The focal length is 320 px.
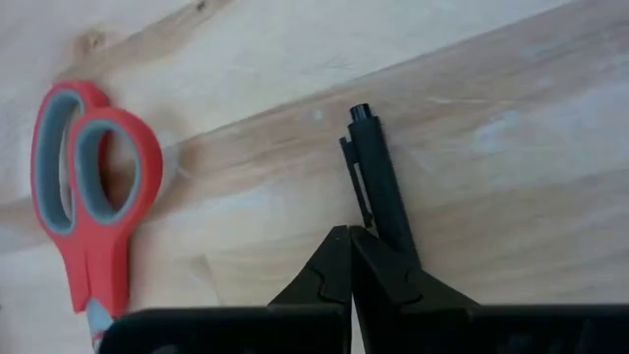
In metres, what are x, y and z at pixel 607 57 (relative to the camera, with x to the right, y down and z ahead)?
(0.075, -0.032, 0.082)

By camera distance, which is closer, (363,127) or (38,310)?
(363,127)

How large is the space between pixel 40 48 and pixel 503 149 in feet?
0.60

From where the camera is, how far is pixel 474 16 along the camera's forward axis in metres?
0.09

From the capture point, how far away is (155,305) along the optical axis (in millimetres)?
134

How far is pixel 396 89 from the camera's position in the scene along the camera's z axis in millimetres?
97

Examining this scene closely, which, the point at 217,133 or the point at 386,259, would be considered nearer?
the point at 386,259

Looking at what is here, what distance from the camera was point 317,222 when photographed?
109mm

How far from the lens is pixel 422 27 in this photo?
93 mm

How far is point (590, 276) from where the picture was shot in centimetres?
8.9

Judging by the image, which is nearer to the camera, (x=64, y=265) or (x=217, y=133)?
(x=217, y=133)

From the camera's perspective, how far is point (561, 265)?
3.56 inches

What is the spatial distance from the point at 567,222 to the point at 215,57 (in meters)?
0.12

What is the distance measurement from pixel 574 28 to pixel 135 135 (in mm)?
137

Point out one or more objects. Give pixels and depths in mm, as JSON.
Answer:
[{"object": "red-handled scissors", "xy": [93, 192], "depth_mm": 127}, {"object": "black pen", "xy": [378, 192], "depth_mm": 96}]

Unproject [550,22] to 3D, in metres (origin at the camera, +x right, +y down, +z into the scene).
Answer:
(0.062, -0.042, 0.084)

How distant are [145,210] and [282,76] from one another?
0.07m

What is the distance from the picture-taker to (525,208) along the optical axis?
0.09m
